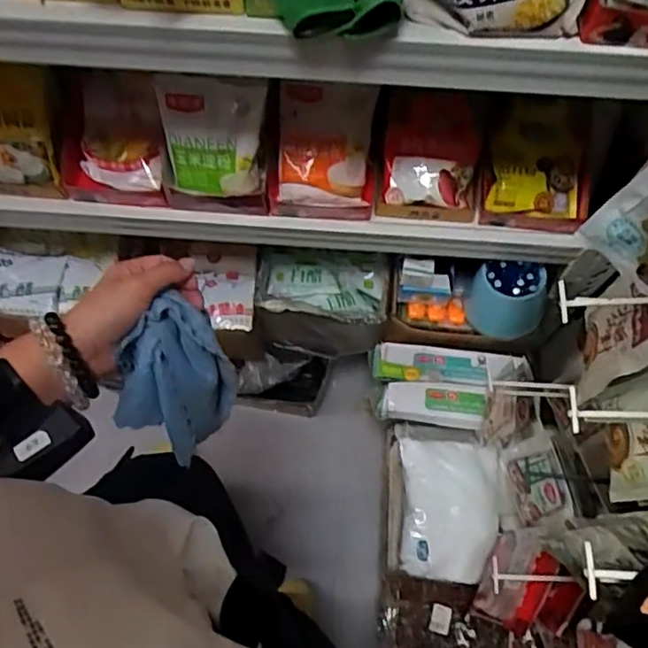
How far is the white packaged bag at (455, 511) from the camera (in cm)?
108.0
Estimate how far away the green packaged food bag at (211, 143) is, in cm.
87.9
